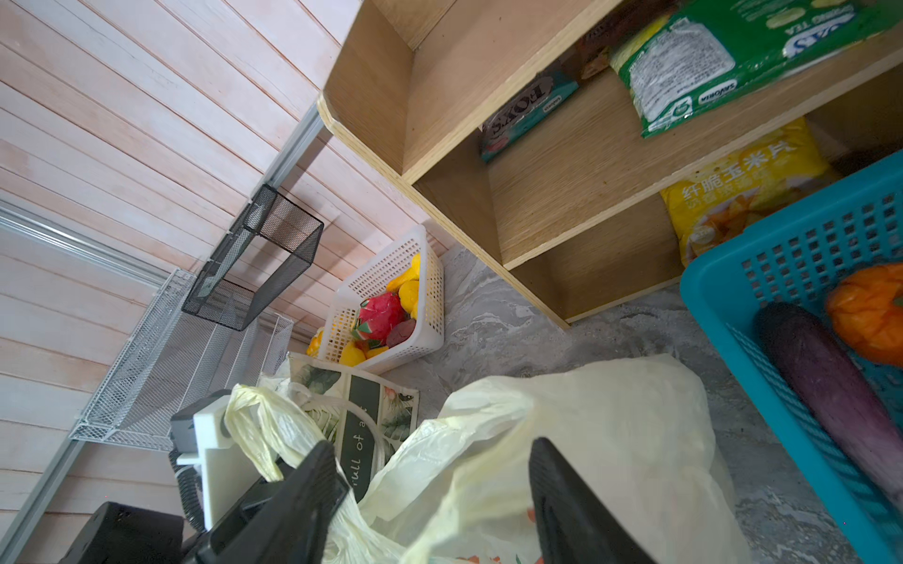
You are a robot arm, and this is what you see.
### From the camera's view, which side of the long purple eggplant seen at (804,351), right or left, is nearer to the gripper?
Left.

### Should a hand pushing the long purple eggplant seen at (804,351) toward the gripper rest on its right side, camera's view?
Yes.

